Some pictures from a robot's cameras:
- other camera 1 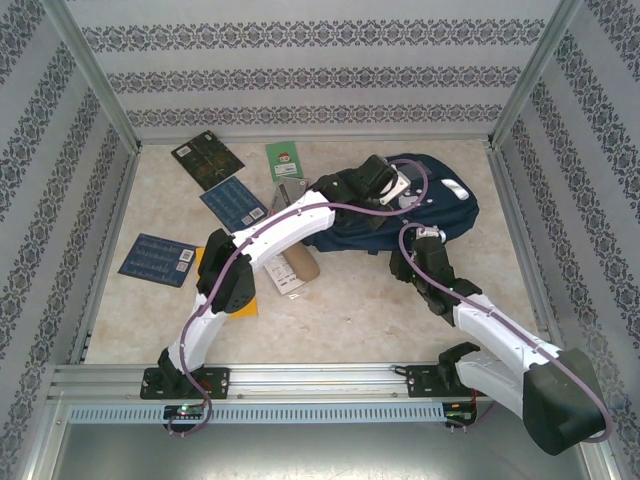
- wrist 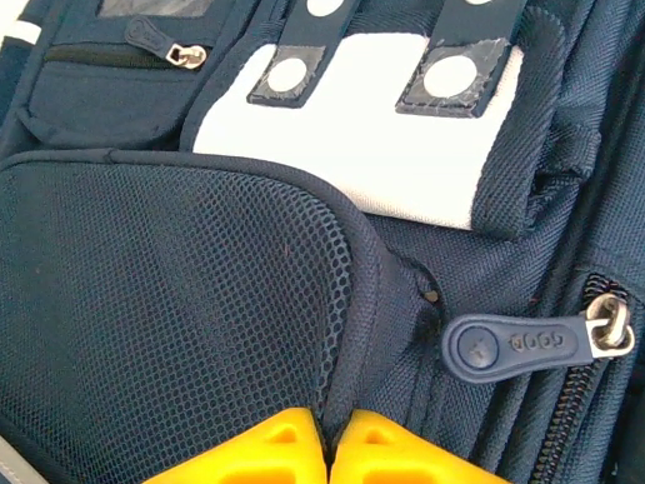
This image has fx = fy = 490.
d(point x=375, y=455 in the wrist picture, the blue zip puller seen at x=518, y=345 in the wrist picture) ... 5.0 cm
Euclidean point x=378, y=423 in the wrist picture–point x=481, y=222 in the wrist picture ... 5.8 cm
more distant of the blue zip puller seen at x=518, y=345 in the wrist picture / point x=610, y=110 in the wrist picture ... Point x=610, y=110 in the wrist picture
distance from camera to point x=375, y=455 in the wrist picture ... 7.2 cm
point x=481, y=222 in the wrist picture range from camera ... 11.9 cm
